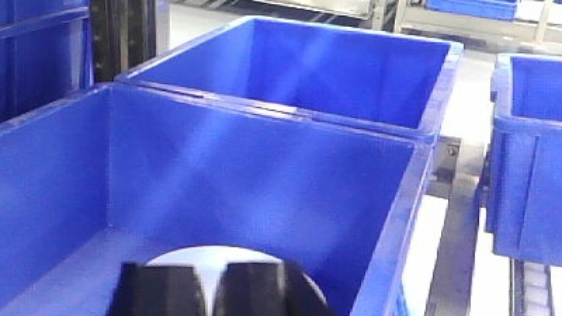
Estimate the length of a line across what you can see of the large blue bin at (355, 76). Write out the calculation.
Real size ≈ 33.4 cm
Opposite edges: (182, 46), (450, 93)
Size in the image = √((450 − 182)² + (93 − 46)²) = 272 px
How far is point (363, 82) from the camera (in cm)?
105.7
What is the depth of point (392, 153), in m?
0.617
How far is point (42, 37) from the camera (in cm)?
96.8
